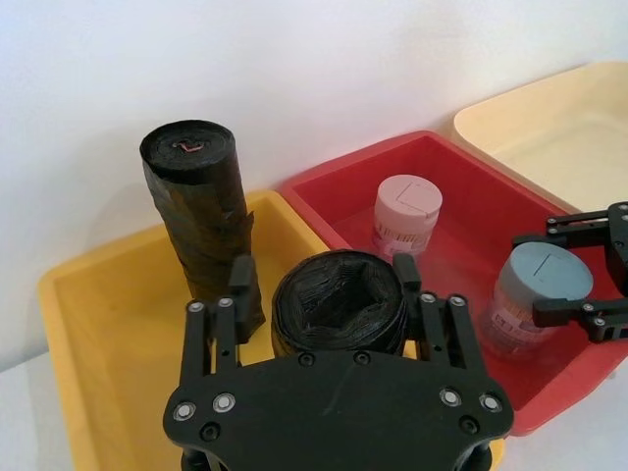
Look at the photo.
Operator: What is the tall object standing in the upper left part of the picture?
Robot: It is a tall black roll, which looks like rolled-up plastic bags.
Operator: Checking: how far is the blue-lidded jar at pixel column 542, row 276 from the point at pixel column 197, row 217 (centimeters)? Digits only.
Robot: 21.5
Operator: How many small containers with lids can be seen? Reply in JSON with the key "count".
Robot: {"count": 2}
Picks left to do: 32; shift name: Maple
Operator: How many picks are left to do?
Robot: 32 picks
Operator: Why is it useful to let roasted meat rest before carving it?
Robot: Resting helps the meat keep more of its juices when it is cut.
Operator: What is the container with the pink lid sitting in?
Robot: In the red bin.
